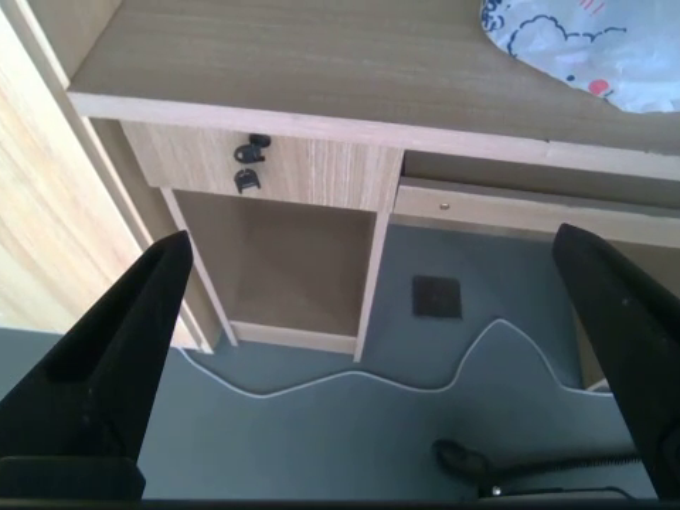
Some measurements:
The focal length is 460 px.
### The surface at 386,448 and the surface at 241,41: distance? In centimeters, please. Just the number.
83.0

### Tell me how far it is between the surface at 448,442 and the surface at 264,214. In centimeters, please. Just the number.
65.5

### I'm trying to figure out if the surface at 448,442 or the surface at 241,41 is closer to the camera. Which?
surface at 241,41

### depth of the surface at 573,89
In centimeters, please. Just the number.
47.3

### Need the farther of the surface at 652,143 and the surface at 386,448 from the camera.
surface at 386,448

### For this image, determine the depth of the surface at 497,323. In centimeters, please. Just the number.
113.3

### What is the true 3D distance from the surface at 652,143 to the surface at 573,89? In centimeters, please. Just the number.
9.0

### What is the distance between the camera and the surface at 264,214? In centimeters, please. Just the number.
111.0

